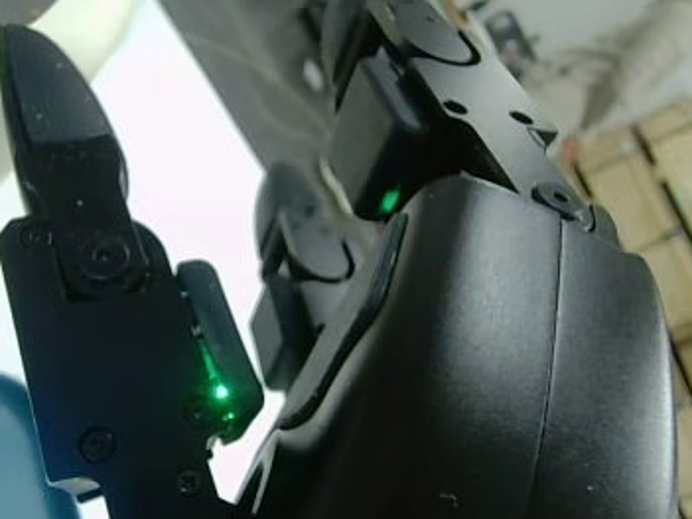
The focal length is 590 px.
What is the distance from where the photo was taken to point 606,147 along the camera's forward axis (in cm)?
309.3

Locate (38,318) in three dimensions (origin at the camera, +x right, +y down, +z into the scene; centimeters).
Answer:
(-3.9, 0.7, 7.0)

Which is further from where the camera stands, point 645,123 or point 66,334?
point 645,123

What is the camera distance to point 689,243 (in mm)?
3019

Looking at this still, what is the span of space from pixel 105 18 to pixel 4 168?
0.170 ft

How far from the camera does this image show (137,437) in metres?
0.067

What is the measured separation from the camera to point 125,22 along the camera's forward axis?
0.185 metres

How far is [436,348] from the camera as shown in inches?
2.54

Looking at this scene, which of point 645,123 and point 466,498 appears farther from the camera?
point 645,123

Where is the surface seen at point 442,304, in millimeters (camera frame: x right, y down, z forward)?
(10, 5, 68)

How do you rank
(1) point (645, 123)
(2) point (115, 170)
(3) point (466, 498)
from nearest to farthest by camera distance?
(3) point (466, 498), (2) point (115, 170), (1) point (645, 123)

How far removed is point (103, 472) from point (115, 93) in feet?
1.296

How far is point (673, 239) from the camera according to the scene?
3034 millimetres

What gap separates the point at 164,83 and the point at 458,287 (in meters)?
0.449

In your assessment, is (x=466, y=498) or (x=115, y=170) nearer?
(x=466, y=498)

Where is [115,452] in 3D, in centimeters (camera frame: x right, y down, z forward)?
(-2.7, 2.3, 6.6)

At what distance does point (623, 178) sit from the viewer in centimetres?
307.3

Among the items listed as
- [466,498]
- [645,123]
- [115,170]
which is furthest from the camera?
[645,123]

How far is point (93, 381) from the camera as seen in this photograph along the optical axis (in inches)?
2.71

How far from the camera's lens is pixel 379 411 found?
0.061m

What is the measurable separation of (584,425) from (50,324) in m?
0.063
